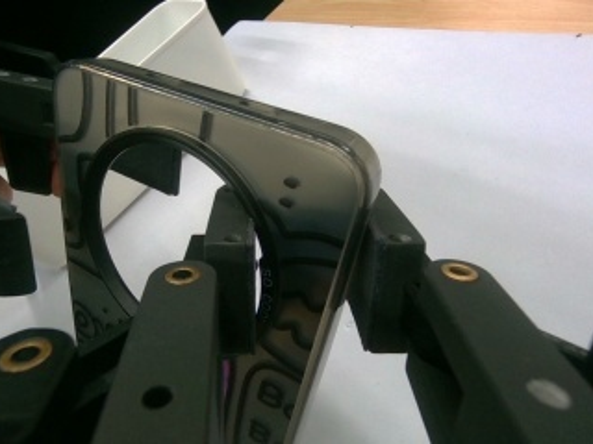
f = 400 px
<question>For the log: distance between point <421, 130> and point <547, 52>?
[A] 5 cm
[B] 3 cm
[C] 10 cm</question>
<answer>C</answer>
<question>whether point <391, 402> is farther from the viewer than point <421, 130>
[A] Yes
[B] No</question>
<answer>B</answer>
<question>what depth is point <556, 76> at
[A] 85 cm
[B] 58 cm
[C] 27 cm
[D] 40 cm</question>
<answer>C</answer>
